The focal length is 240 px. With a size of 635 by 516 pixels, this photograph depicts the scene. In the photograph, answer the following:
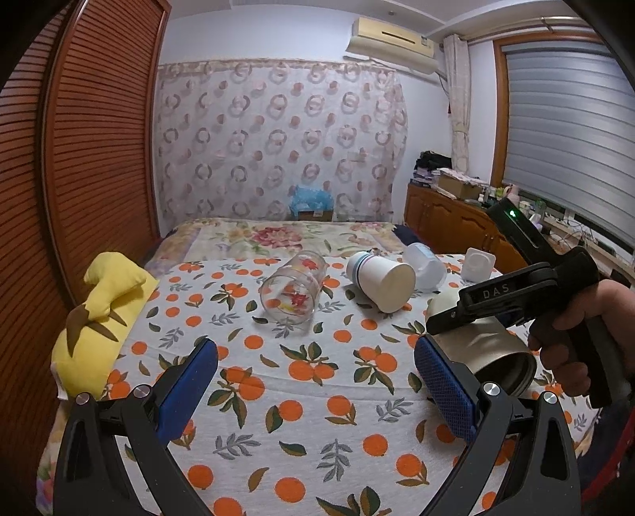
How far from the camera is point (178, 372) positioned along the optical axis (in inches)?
3.08

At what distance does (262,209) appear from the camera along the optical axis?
2.126 metres

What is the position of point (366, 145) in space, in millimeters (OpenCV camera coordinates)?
(447, -1136, 1998)

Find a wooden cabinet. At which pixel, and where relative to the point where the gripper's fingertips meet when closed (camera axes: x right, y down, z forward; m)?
[449, 218], offset (1.054, -0.445, 1.591)

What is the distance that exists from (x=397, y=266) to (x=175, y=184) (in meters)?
2.198

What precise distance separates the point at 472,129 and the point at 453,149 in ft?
0.978

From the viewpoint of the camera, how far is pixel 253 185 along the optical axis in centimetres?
201.2

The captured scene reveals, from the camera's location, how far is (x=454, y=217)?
1.653 metres

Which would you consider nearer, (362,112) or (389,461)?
(389,461)

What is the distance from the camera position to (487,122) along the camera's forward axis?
4.841 feet

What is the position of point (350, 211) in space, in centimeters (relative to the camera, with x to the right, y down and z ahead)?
(31.8, -55.1, 226.2)

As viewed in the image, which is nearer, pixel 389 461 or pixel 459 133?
pixel 389 461

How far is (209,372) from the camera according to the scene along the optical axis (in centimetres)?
10.0

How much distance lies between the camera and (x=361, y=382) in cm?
21.6

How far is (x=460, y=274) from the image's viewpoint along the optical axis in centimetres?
43.3

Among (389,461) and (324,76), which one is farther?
(324,76)

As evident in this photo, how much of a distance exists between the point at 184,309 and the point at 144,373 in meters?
0.116

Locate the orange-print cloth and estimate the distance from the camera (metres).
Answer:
[302, 381], 0.214 metres

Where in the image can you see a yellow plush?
[99,318]

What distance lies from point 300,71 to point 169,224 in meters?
1.827
